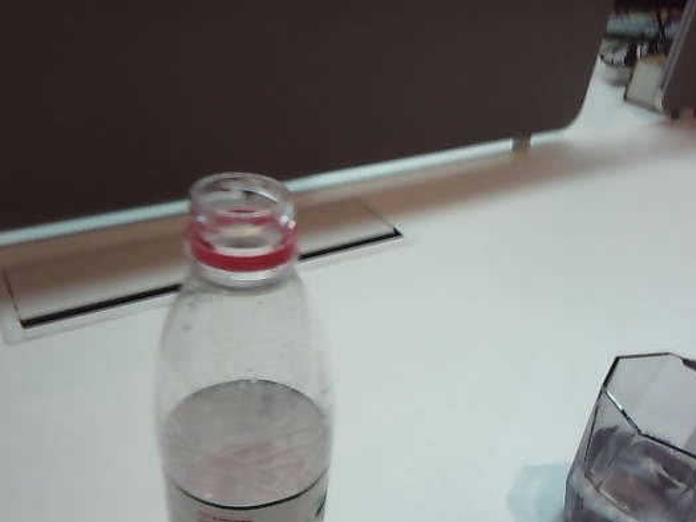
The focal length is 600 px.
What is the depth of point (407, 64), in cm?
64.5
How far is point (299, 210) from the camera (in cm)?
66.8
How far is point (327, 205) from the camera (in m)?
0.685
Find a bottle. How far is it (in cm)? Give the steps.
Position in the image: (243, 391)
Edge pixels: (157, 395), (330, 395)
Apparent span = 330 - 157 = 173 px
Actual span ~ 5.7 cm
Distance = focal length * actual span / apparent span = 600 * 5.7 / 173 = 19.8 cm
